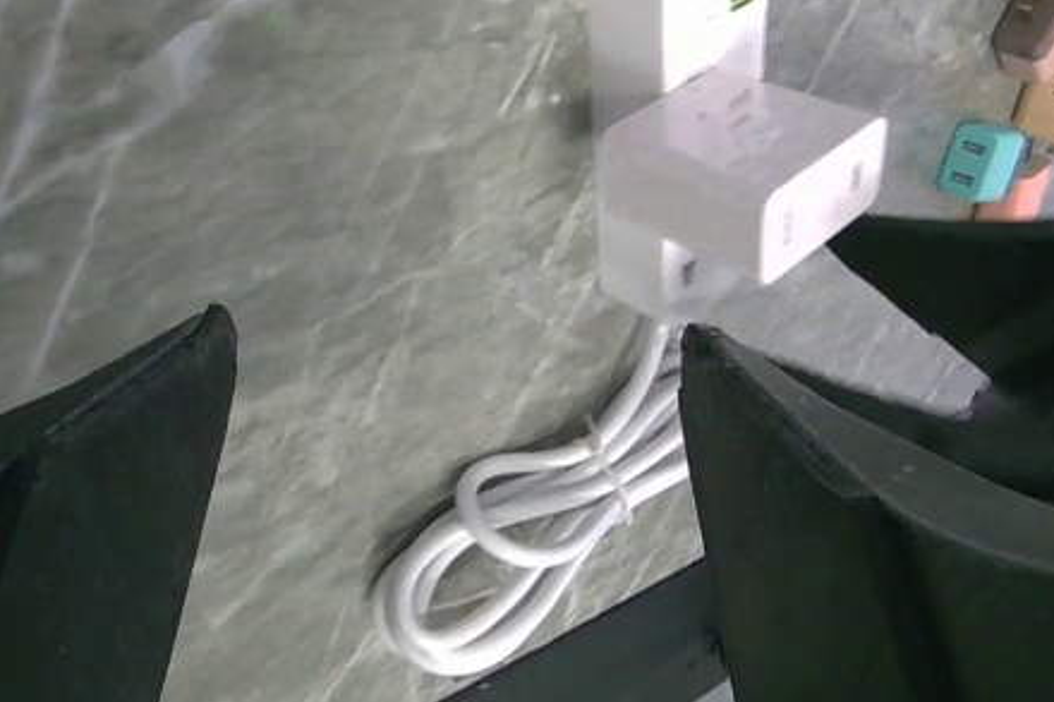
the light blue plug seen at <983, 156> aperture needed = 4.1 cm
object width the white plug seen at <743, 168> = 7.3 cm
